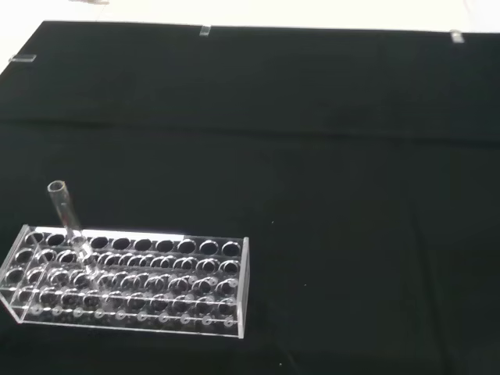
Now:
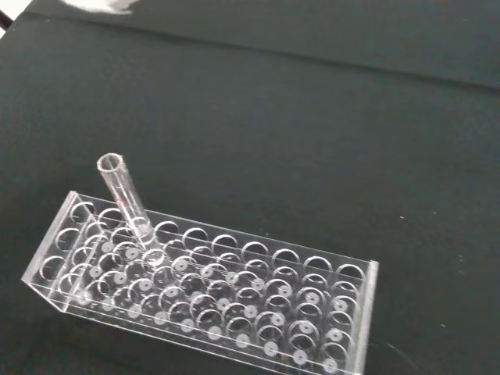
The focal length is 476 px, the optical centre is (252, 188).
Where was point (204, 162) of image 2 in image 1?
[124, 203]
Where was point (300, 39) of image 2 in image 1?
[191, 113]
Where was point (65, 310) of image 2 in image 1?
[22, 319]
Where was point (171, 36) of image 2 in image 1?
[91, 120]
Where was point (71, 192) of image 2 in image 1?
[24, 225]
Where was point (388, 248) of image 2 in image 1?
[264, 241]
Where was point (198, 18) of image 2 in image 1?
[111, 106]
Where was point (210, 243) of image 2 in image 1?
[132, 246]
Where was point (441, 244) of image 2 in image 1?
[300, 233]
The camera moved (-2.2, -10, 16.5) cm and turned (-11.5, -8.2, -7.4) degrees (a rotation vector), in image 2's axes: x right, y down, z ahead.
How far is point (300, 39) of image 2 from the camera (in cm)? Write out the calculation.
In image 1: (191, 113)
Lens distortion: small
With the camera's turn undone = (191, 113) rotated by (11.5, 8.2, 7.4) degrees = (275, 8)
Disparity in y = 8 − 39 = -31 px
Pixels from centre = 8 − 188 = -180 px
Depth = (focal length × move down − pixels from centre × move ahead) ÷ disparity = (476 × (-10) − (-180) × 16.5) ÷ (-31) = (-4760 − (-2970)) ÷ (-31) = -1790 ÷ (-31) = 57.7 cm
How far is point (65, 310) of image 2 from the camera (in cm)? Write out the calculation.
In image 1: (22, 319)
Lens distortion: small
With the camera's turn undone = (22, 319) rotated by (11.5, 8.2, 7.4) degrees = (98, 192)
Disparity in y = 192 − 310 = -118 px
Pixels from centre = 192 − 188 = 4 px
Depth = (focal length × move down − pixels from centre × move ahead) ÷ disparity = (476 × (-10) − 4 × 16.5) ÷ (-118) = (-4760 − 66) ÷ (-118) = -4826 ÷ (-118) = 40.9 cm
